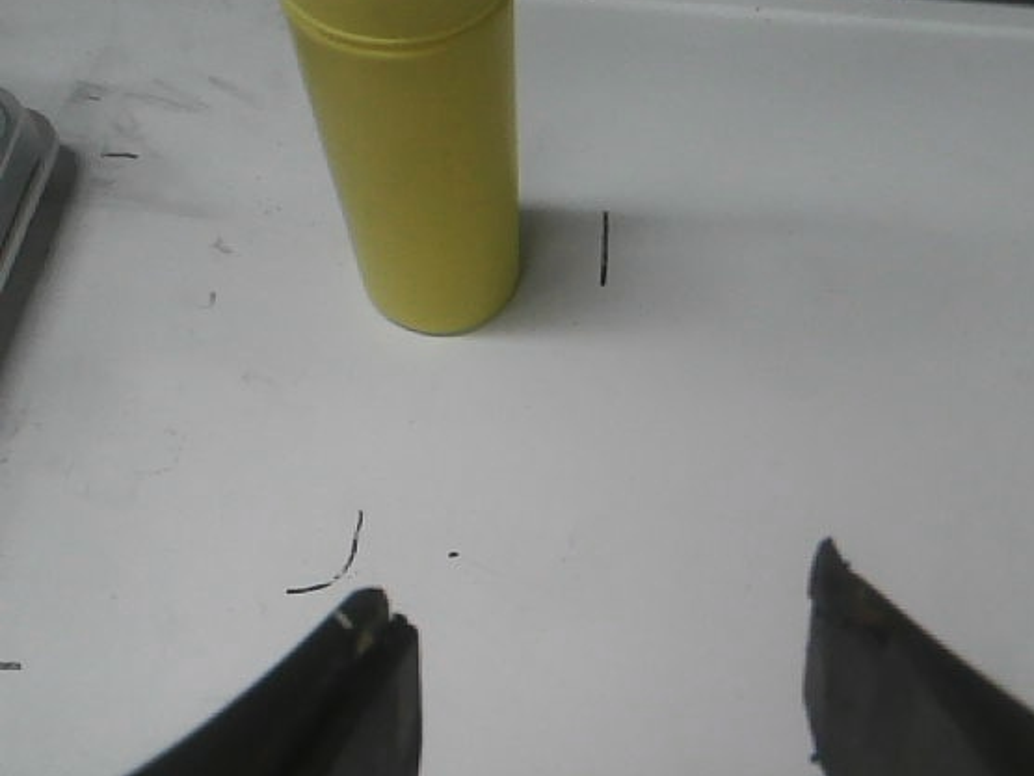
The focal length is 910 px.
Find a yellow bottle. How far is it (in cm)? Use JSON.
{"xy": [402, 53], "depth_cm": 23.4}
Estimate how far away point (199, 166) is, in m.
0.391
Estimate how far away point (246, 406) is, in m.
0.341
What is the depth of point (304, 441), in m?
0.336
